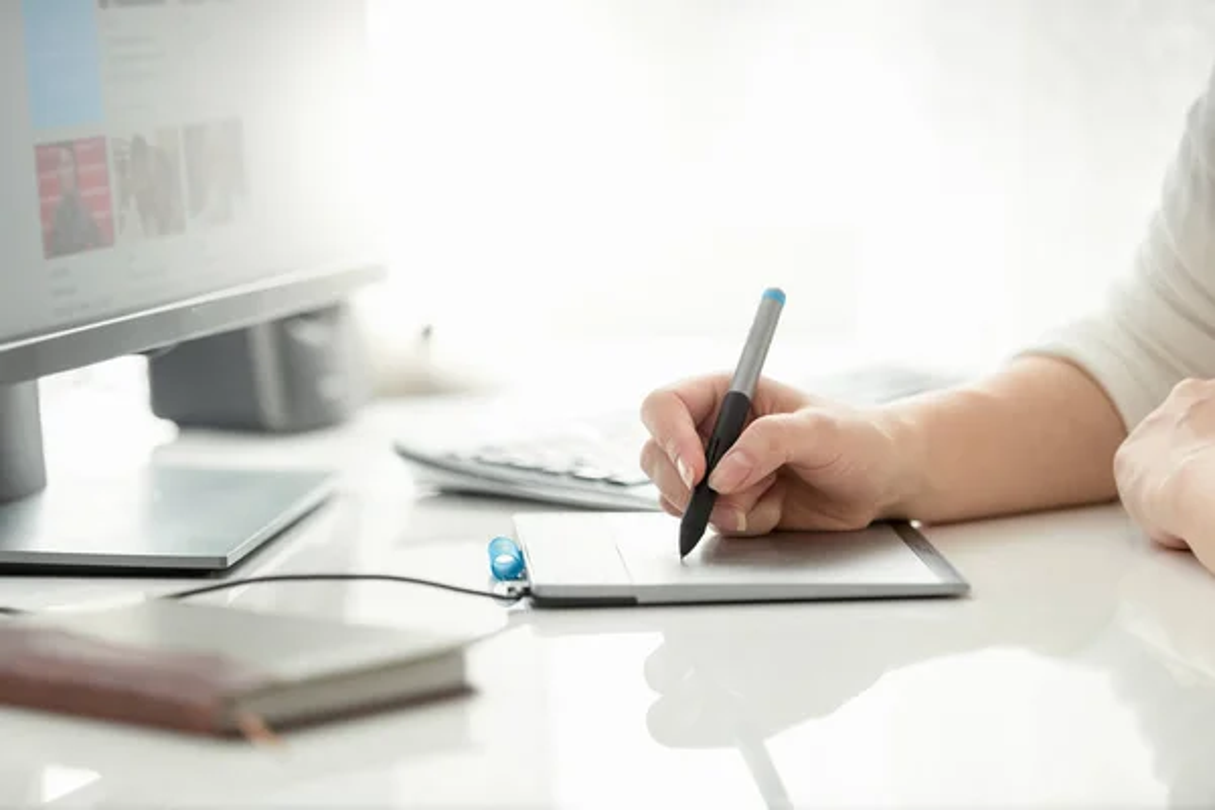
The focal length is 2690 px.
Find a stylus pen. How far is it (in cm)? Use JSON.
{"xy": [732, 416], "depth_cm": 140.5}
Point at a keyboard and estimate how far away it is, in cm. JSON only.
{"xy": [610, 452], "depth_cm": 157.9}
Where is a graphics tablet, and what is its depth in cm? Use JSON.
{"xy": [721, 561], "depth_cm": 135.6}
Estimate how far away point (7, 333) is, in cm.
137.1
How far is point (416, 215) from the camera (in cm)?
199.0
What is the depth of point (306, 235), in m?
1.69
